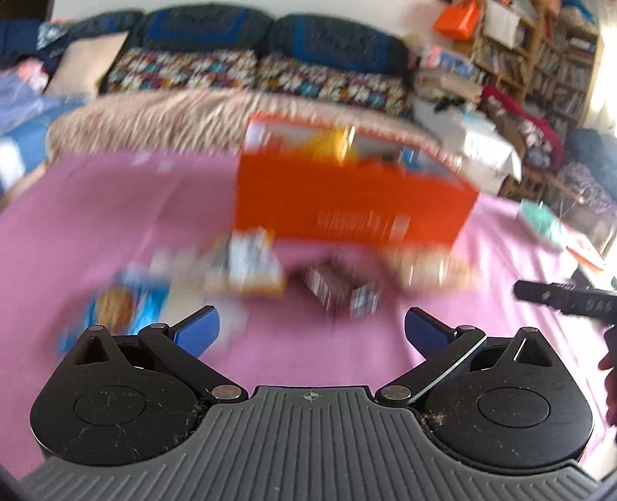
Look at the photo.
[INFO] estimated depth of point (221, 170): 445 millimetres
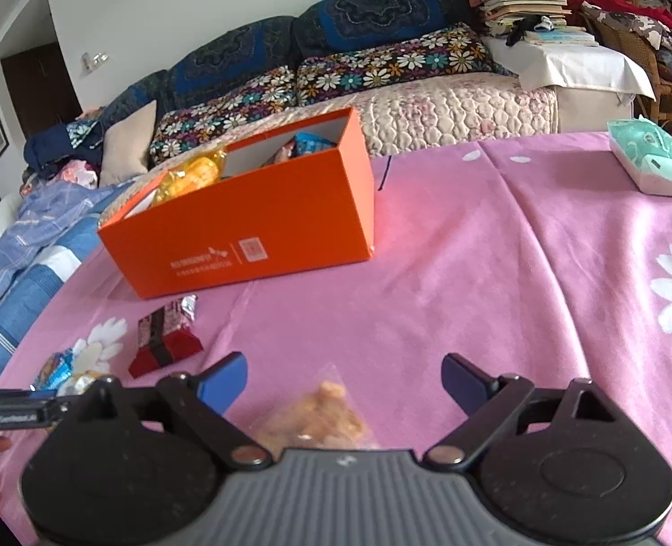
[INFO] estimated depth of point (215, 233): 286 millimetres
